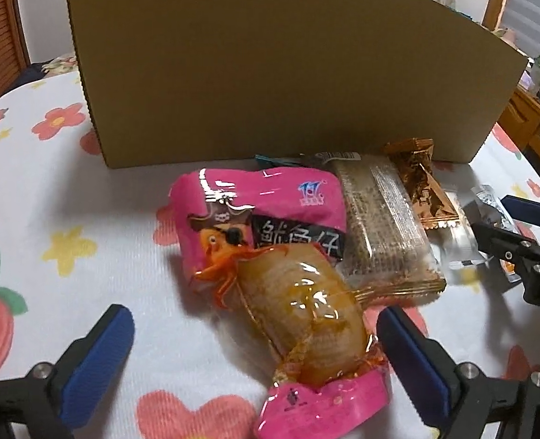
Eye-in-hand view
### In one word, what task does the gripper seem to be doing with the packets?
Grasping

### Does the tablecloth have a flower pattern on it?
Yes, it does.

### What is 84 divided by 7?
84 divided by 7 is 12.

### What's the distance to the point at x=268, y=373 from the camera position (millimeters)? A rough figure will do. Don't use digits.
One hundred four millimetres

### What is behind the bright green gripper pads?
The gripper pads are blue, not bright green.

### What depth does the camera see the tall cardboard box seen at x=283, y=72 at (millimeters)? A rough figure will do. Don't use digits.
One hundred thirty-five millimetres

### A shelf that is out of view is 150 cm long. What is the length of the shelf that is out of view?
The shelf is 150 cm long.

